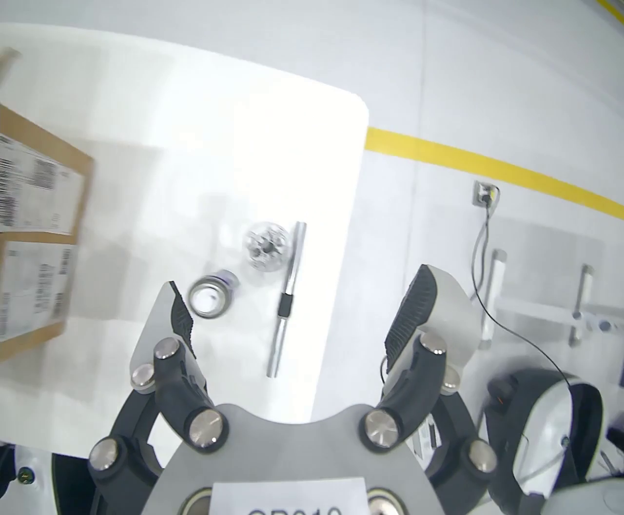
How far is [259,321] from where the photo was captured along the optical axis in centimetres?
33.4

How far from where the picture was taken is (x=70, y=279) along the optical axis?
28.6 centimetres

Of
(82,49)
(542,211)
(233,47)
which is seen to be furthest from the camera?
(542,211)

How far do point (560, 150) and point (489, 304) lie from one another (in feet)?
3.258

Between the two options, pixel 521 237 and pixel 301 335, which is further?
pixel 521 237

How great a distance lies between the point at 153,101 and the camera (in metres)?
0.296

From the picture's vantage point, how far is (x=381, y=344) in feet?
3.082

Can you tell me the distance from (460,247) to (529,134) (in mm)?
754

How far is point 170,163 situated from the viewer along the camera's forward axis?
304 millimetres

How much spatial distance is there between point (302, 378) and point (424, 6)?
159.9cm

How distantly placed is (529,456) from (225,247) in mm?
1410

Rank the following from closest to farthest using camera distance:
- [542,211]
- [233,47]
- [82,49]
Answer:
[82,49], [233,47], [542,211]

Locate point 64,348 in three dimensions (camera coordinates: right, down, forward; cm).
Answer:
(-32.3, 12.4, 29.3)

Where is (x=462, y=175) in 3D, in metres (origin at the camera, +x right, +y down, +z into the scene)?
(0.675, -0.343, 1.000)

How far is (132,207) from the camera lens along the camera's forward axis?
0.299m

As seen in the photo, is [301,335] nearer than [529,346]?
Yes

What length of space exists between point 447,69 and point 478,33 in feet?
1.147

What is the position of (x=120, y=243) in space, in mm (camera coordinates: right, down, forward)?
(-243, -15, 299)

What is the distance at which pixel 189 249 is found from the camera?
31.3 centimetres

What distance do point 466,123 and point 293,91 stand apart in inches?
42.03

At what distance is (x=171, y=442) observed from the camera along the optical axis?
12.70 inches

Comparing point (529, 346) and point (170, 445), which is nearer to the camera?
point (170, 445)

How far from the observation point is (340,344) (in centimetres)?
91.3
